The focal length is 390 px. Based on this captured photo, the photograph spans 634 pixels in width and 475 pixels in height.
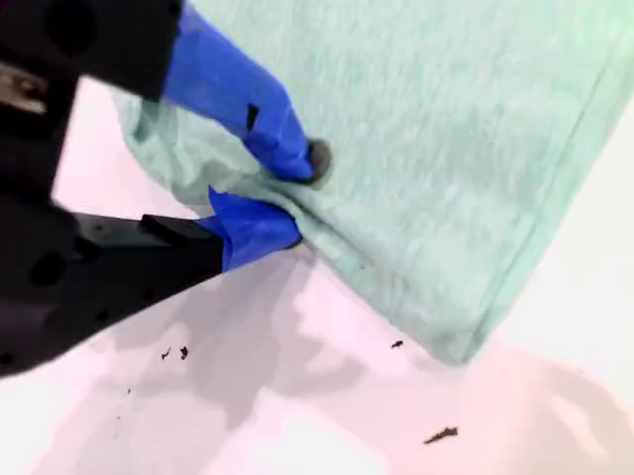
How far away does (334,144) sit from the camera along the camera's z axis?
139mm

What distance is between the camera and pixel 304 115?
140mm
